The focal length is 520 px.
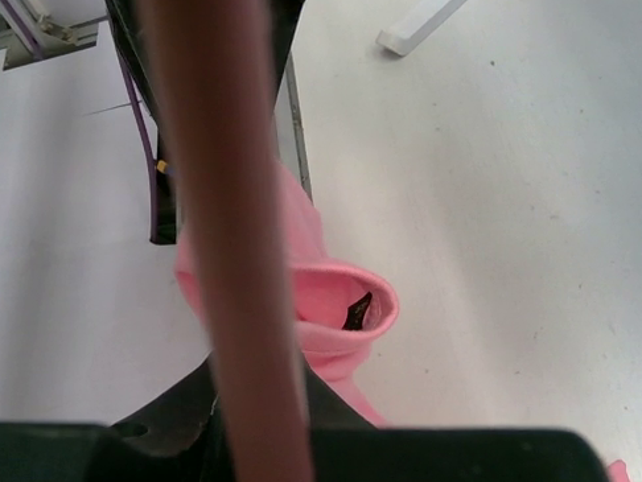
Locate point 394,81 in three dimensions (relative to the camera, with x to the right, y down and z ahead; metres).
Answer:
(0.078, -0.172, 0.579)

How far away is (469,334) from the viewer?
0.412 metres

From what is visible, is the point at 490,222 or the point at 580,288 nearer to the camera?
the point at 580,288

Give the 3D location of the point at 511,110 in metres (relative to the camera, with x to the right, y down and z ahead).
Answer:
(0.186, -0.127, 0.529)

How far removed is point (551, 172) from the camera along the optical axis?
482 millimetres

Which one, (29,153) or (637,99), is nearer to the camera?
(637,99)

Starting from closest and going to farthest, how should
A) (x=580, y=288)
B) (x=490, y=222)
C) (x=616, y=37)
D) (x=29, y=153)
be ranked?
(x=580, y=288) < (x=490, y=222) < (x=616, y=37) < (x=29, y=153)

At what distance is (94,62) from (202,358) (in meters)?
0.477

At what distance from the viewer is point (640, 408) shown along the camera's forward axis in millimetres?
364

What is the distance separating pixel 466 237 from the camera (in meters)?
0.460

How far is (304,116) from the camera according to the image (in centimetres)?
57.4

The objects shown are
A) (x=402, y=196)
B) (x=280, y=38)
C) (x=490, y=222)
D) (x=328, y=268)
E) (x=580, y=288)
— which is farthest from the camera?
(x=402, y=196)

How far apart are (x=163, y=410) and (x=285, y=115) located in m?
0.528

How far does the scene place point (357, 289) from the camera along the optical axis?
214 mm

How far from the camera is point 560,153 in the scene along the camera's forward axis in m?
0.491

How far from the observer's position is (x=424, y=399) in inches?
15.34

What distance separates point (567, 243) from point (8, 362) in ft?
1.692

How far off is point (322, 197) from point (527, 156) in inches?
7.57

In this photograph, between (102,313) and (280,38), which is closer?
(280,38)

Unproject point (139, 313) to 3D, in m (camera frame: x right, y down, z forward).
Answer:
(-0.170, 0.068, 0.471)

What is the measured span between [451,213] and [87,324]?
0.354m

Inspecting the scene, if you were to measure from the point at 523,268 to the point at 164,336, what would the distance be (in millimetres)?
313

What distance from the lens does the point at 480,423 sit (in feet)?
1.228
